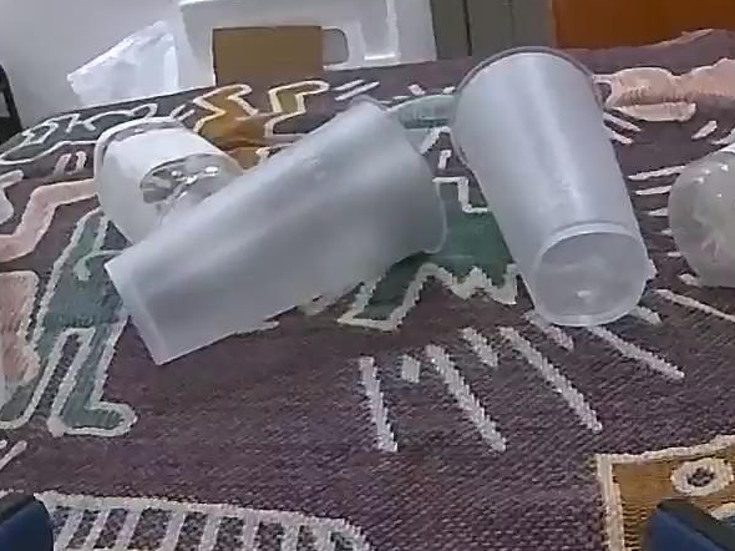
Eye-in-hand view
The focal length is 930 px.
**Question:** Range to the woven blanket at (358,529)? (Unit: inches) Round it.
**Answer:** Approximately 13 inches.

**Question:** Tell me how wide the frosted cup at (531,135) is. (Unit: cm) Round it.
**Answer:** It measures about 6 centimeters.

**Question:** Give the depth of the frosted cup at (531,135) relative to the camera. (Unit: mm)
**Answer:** 430 millimeters from the camera.

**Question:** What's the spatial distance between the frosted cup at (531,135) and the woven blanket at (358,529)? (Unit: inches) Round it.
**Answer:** 8 inches or so.

